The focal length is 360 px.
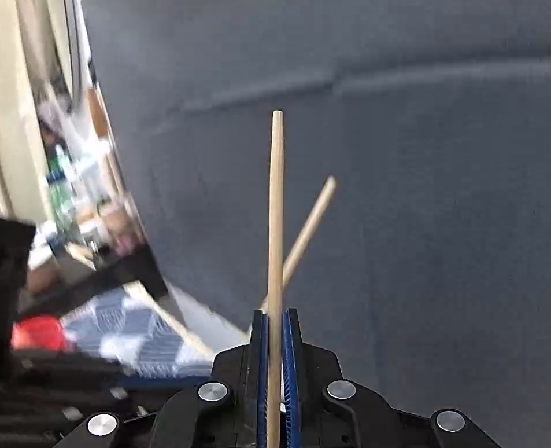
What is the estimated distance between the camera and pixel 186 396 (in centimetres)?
7.5

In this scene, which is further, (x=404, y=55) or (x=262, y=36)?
(x=262, y=36)

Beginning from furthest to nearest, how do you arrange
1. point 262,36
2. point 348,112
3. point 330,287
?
point 330,287 → point 262,36 → point 348,112

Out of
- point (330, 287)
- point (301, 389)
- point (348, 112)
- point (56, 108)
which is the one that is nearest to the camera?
point (301, 389)

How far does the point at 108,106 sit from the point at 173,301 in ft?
1.361

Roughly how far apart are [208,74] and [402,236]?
0.212 m

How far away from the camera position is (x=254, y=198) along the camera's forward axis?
312 mm

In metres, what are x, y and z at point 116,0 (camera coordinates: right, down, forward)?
(-0.221, -0.318, 0.394)

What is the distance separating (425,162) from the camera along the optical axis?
6.67 inches

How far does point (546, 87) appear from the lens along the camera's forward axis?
0.344 feet

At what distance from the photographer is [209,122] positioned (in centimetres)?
31.8

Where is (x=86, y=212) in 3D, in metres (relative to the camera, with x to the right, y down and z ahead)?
(-0.513, -0.035, 0.873)

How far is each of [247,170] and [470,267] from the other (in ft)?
0.648

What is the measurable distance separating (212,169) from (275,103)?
0.431 ft

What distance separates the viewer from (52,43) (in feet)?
3.461

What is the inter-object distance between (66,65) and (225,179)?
1.133 metres

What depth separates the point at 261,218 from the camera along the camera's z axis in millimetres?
318

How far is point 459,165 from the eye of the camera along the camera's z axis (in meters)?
0.154

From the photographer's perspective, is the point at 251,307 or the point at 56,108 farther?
the point at 56,108

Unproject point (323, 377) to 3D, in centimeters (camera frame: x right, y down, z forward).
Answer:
(1.3, 4.0, 8.8)

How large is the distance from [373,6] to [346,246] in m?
0.156

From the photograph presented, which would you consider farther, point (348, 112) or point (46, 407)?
point (348, 112)

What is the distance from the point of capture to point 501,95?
0.123m
